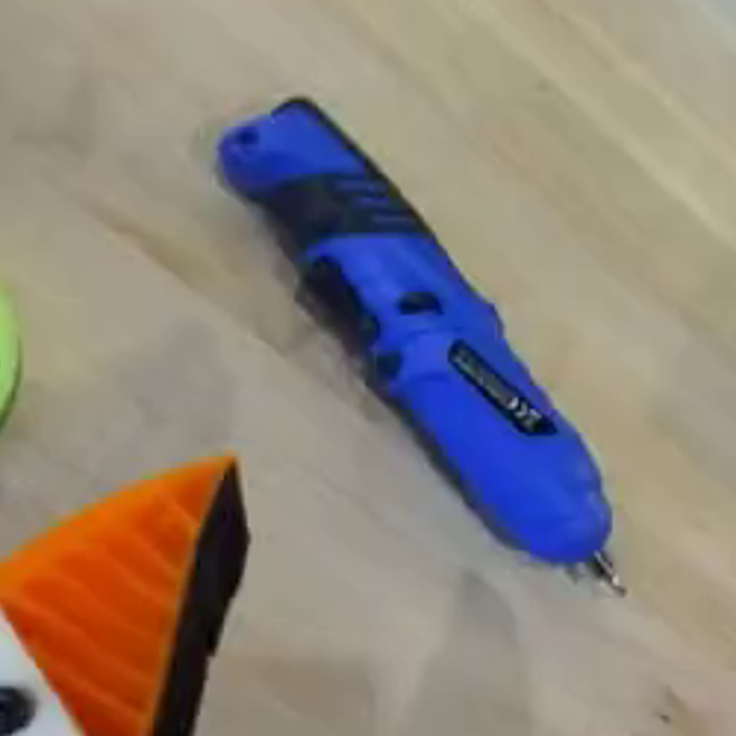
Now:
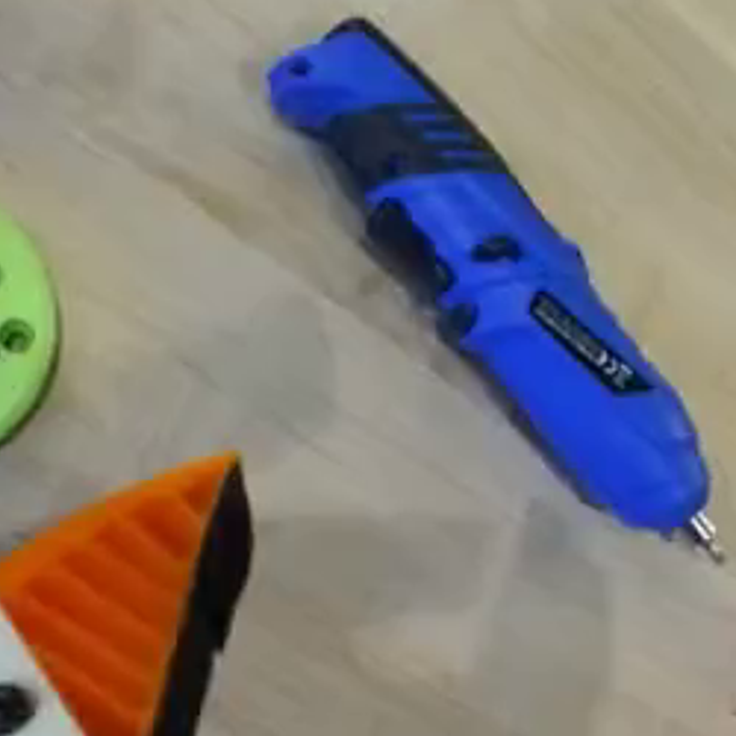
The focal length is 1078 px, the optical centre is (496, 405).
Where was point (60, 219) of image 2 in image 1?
[24, 264]
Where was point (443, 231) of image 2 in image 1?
[372, 285]
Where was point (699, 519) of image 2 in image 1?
[602, 554]
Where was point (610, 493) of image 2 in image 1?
[521, 528]
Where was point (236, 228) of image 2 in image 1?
[186, 278]
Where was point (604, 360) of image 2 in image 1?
[516, 405]
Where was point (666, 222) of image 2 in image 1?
[575, 290]
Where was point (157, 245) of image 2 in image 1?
[112, 291]
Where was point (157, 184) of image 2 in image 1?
[114, 236]
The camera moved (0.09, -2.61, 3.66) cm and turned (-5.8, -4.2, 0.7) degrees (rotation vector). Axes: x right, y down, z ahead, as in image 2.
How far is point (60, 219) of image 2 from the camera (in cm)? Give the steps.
Match in image 1: (24, 264)
Lens distortion: small
Without the rotation = (24, 264) rotated by (5.8, 4.2, -0.7) degrees = (106, 162)
Disparity in y = 162 - 219 = -57 px
Pixels from centre = 162 - 405 = -243 px
Depth = (focal length * move down - pixels from centre * move ahead) / disparity = (1078 * (-2.61) - (-243) * 3.66) / (-57) = (-2813.58 - (-889.38)) / (-57) = -1924.2 / (-57) = 33.8 cm
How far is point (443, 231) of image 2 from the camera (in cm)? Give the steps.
Match in image 1: (372, 285)
Lens distortion: small
Without the rotation = (372, 285) rotated by (5.8, 4.2, -0.7) degrees = (448, 175)
Disparity in y = 175 - 231 = -56 px
Pixels from centre = 175 - 405 = -230 px
Depth = (focal length * move down - pixels from centre * move ahead) / disparity = (1078 * (-2.61) - (-230) * 3.66) / (-56) = (-2813.58 - (-841.8)) / (-56) = -1971.78 / (-56) = 35.2 cm
